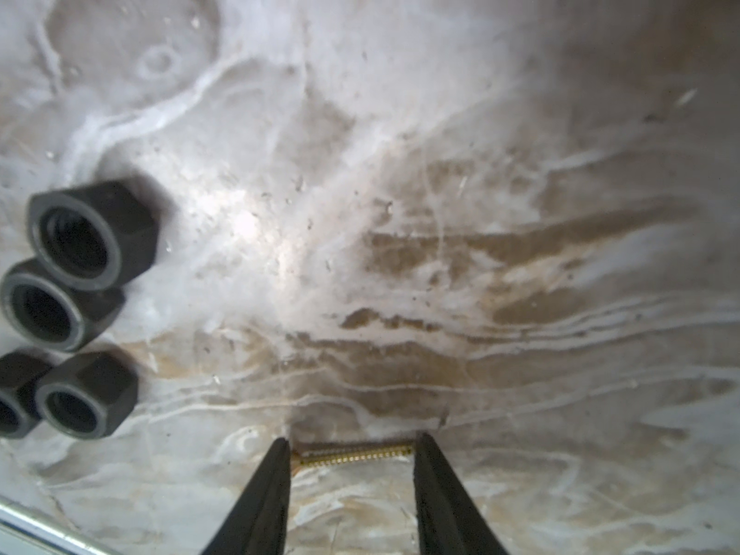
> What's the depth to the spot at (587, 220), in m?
approximately 0.068 m
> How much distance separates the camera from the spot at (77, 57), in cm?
approximately 5.9 cm
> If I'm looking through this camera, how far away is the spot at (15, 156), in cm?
approximately 6.7 cm
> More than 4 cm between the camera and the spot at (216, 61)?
yes
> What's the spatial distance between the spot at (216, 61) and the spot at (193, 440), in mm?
approximately 103 mm
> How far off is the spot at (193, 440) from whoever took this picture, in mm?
approximately 100 mm
